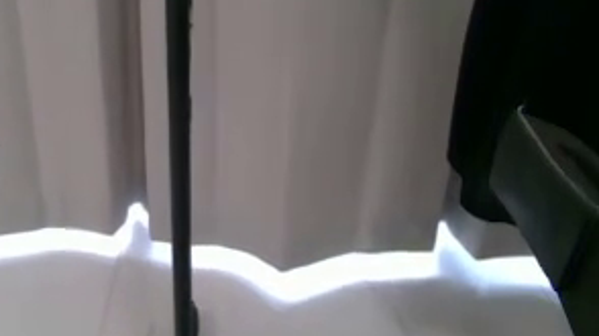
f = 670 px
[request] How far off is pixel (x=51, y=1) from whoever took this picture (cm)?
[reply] It's roughly 99.1 cm from the lens.
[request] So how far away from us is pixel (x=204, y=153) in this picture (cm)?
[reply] 115.0 cm.
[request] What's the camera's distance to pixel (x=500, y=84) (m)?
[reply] Pixel (x=500, y=84) sits about 0.847 m away.
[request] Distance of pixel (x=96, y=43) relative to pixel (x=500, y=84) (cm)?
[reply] They're about 61.2 cm apart.
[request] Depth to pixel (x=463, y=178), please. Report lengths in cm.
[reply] It's 92.1 cm away.
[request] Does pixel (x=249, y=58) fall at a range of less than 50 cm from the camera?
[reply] No
